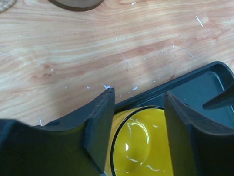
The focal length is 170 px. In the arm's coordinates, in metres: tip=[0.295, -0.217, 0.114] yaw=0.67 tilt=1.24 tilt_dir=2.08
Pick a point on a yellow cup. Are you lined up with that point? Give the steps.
Yellow cup: pixel (137, 141)
Spot straight below the gripper: (108, 106)
Offset right in the image ≈ 0.044 m
Offset up in the image ≈ -0.045 m
Image right, in the arm's axes = (cos(yaw), sin(yaw)) = (cos(0.67), sin(0.67)) = (0.784, 0.621)
Image up, in the arm's axes = (-sin(yaw), cos(yaw)) = (-0.621, 0.784)
Move = offset right × image right + offset up × image up = 0.044 × (0.784, 0.621) + (-0.045) × (-0.621, 0.784) = (0.062, -0.008) m
Goal = tip + move = (0.295, -0.217) + (0.062, -0.008) = (0.357, -0.225) m
Length of the move = √(0.062² + (-0.008)²) = 0.063 m
Lined up (within 0.02 m)? 0.063 ≥ 0.02, so no
